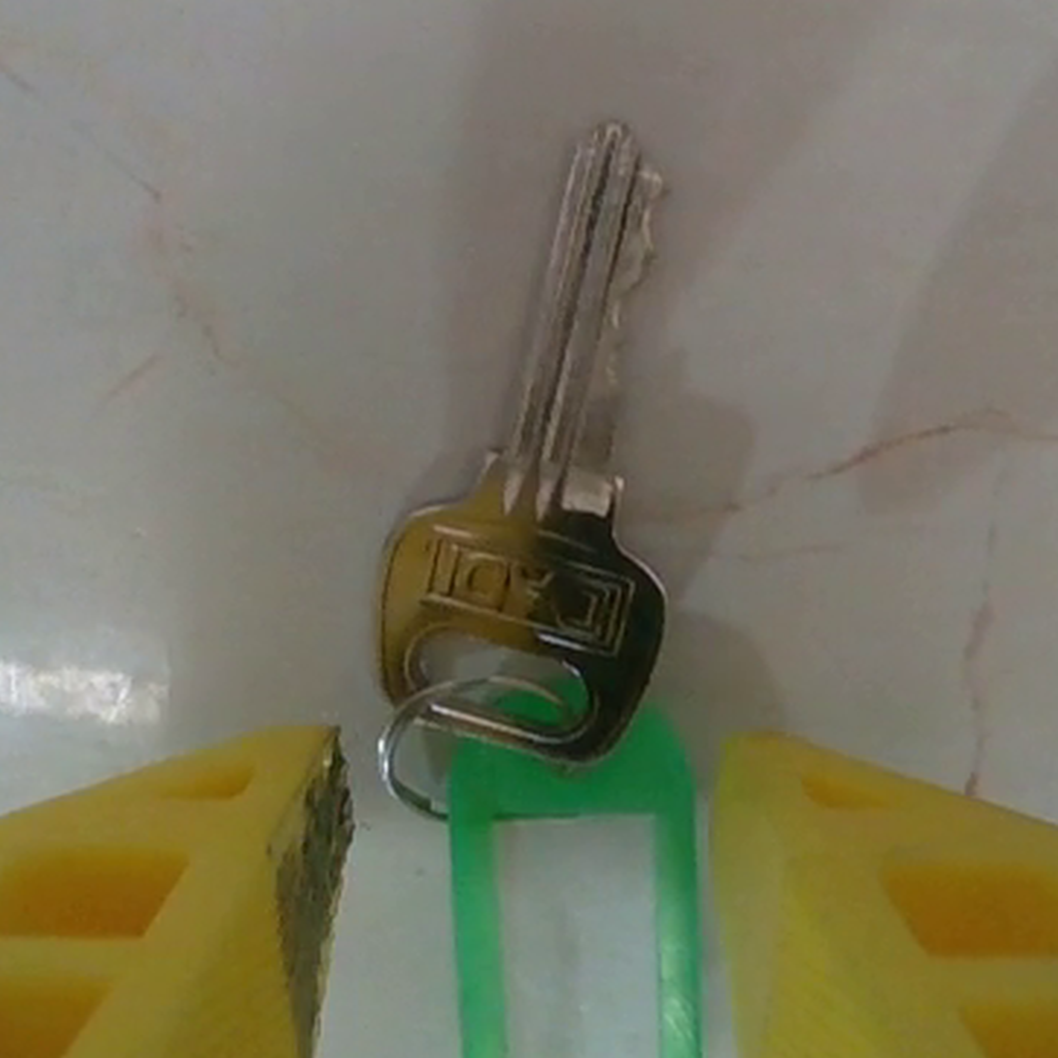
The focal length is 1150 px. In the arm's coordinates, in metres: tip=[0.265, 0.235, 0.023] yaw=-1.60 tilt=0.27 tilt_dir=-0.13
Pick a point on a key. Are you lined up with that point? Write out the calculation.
Key: at (537, 523)
Spot straight below the gripper: (530, 757)
Error right in the image ≈ 0.000 m
Error up in the image ≈ 0.021 m
Image right, in the arm's axes = (cos(yaw), sin(yaw)) = (cos(-1.60), sin(-1.60)) = (-0.029, -1.000)
Image up, in the arm's axes = (-sin(yaw), cos(yaw)) = (1.000, -0.029)
Move = error right · image right + error up · image up = 0.000 · (-0.029, -1.000) + 0.021 · (1.000, -0.029) = (0.021, -0.001) m
New position = tip + move = (0.265, 0.235) + (0.021, -0.001) = (0.286, 0.234) m
Length of the move = √(0.021² + (-0.001)²) = 0.021 m
Lined up (within 0.02 m)? 0.021 ≥ 0.02, so no
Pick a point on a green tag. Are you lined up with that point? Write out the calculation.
Green tag: at (572, 904)
Spot straight below the gripper: (530, 757)
Error right in the image ≈ 0.004 m
Error up in the image ≈ -0.017 m
Image right, in the arm's axes = (cos(yaw), sin(yaw)) = (cos(-1.60), sin(-1.60)) = (-0.029, -1.000)
Image up, in the arm's axes = (-sin(yaw), cos(yaw)) = (1.000, -0.029)
Move = error right · image right + error up · image up = 0.004 · (-0.029, -1.000) + (-0.017) · (1.000, -0.029) = (-0.017, -0.004) m
New position = tip + move = (0.265, 0.235) + (-0.017, -0.004) = (0.248, 0.231) m
Length of the move = √((-0.017)² + (-0.004)²) = 0.017 m
Lined up (within 0.02 m)? 0.017 < 0.02, so yes
